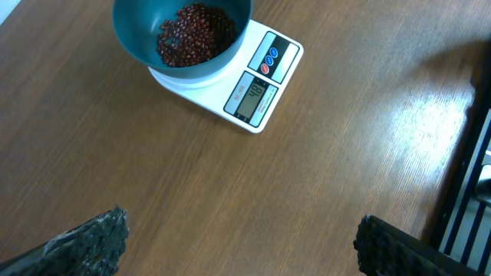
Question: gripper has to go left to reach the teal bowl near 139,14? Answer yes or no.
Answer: yes

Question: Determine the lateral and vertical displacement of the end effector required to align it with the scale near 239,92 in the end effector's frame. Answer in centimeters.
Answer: left by 0.9 centimeters, down by 2.5 centimeters

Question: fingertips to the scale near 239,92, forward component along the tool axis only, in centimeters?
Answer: approx. 27.6 centimeters

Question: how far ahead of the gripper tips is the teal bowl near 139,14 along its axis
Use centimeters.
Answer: approx. 30.0 centimeters

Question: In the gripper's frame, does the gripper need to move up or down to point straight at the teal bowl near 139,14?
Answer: up

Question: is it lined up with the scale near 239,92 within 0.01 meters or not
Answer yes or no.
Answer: no

